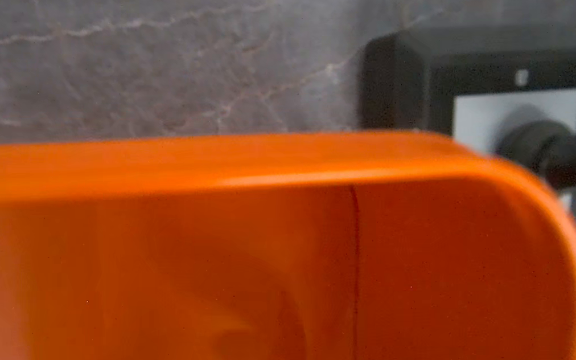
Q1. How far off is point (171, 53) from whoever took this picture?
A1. 0.087 metres

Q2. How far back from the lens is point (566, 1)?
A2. 0.123 metres

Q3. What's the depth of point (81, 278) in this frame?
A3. 0.082 metres

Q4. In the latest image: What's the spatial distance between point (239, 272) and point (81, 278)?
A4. 0.039 metres

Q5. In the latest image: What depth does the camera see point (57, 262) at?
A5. 0.080 metres

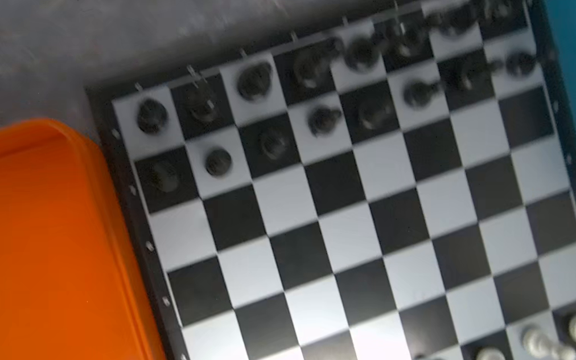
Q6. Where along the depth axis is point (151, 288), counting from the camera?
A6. 0.205 metres

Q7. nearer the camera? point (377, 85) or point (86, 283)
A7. point (86, 283)

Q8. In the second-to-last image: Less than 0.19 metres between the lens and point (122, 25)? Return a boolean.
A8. true

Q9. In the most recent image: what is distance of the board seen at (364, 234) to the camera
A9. 0.239 metres

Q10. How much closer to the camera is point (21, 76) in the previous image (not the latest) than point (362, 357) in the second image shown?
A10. 0.161 metres

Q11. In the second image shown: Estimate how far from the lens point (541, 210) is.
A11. 0.270 metres

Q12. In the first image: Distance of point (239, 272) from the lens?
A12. 0.095 metres

